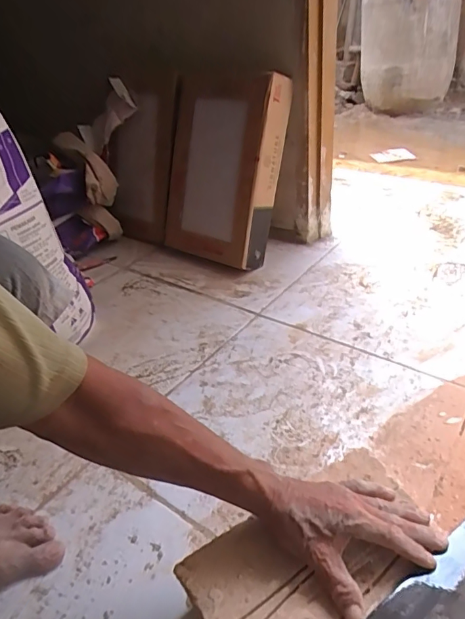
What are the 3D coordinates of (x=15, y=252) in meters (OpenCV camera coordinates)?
(-0.195, -0.052, 0.405)

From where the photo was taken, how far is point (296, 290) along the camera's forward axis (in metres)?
0.973

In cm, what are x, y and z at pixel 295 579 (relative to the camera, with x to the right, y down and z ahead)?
(5.8, 24.9, 41.7)

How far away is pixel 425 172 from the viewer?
209.1 centimetres

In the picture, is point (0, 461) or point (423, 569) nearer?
point (423, 569)

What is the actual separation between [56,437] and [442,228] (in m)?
1.222

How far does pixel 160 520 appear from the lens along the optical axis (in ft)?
1.828

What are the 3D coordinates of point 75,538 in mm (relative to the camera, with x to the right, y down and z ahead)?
(-191, 278, 548)

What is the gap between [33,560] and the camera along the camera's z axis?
1.672 feet

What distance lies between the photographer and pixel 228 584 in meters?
0.419

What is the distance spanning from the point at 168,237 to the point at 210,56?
425mm

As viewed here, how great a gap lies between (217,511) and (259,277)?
0.564 meters

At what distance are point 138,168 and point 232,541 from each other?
0.987m

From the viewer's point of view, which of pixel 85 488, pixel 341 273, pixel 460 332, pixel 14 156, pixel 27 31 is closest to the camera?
pixel 85 488

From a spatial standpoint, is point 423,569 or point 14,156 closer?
point 423,569

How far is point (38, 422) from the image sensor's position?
38.6cm

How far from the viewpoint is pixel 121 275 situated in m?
1.101

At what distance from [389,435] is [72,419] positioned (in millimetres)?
448

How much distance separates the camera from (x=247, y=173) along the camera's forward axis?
994 mm

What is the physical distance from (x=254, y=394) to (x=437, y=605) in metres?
0.380

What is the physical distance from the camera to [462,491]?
22.18 inches

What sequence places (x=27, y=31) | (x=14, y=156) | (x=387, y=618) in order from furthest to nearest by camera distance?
(x=27, y=31), (x=14, y=156), (x=387, y=618)

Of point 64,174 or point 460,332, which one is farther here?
point 64,174
